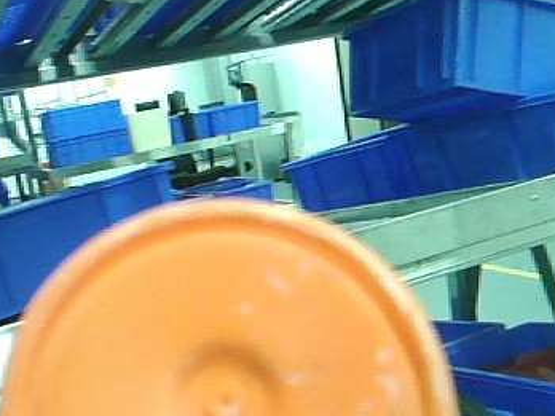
Operator: From this vantage point, how far off is the small orange cylindrical capacitor @ [232, 415]?
Robot: 0.08 meters.
Operator: Which is closer: the spot at pixel [499, 137], the wide stainless-steel shelf @ [551, 208]?
Robot: The wide stainless-steel shelf @ [551, 208].
Operator: Distance from camera: which is greater, the spot at pixel [219, 367] or the spot at pixel [455, 24]?
Robot: The spot at pixel [455, 24].
Operator: Which is at a greater distance from the camera, the spot at pixel [417, 228] or the spot at pixel [450, 105]?
Robot: The spot at pixel [450, 105].
Operator: Depth estimate for the spot at pixel [520, 412], please.
Robot: 1.53 meters.
